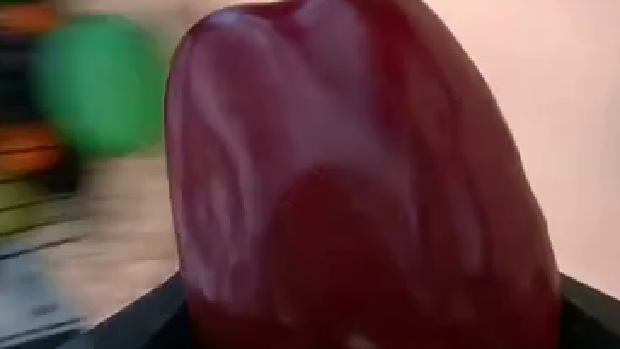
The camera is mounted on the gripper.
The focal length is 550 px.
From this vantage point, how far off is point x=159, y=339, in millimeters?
74 millimeters

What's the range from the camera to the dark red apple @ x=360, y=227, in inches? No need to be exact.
3 inches

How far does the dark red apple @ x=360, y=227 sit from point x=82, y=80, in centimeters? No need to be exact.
27 centimeters

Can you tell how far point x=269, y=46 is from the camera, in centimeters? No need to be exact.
7 centimeters

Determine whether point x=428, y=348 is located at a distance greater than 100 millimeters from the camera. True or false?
False

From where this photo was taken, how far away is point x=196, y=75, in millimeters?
77 millimeters

